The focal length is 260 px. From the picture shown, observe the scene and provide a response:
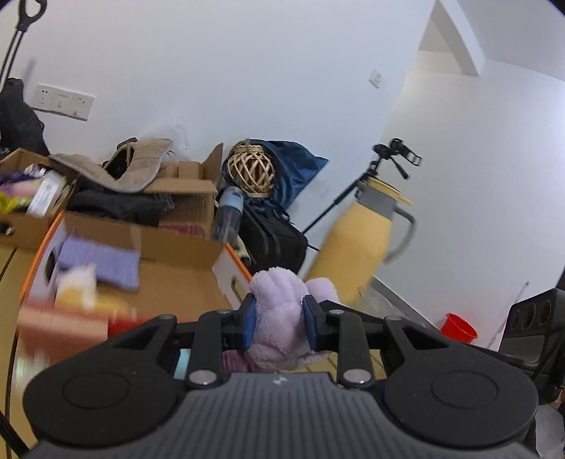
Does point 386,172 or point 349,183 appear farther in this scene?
point 386,172

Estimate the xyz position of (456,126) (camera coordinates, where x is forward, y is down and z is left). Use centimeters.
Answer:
(183.7, -98.6, -157.1)

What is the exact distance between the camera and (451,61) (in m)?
1.858

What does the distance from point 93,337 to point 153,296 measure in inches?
7.49

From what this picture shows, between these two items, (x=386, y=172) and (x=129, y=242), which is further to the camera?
(x=386, y=172)

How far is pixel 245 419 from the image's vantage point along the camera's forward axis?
1.78 inches

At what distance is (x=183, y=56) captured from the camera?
729mm

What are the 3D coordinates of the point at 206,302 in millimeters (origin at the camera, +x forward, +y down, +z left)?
(418, 111, 125)

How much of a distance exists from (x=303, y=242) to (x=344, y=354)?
32.11 inches

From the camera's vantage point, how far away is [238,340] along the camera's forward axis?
0.330ft

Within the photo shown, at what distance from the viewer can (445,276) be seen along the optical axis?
71.71 inches

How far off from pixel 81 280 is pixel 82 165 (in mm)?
333

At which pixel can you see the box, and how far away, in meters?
(177, 247), 0.456 meters

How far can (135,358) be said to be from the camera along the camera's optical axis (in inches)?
2.42

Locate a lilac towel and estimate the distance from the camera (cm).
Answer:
(279,318), 14.0 cm

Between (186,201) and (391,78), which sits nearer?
(186,201)

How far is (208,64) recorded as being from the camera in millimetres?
786

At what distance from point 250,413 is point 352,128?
4.524ft

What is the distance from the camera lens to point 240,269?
445 millimetres
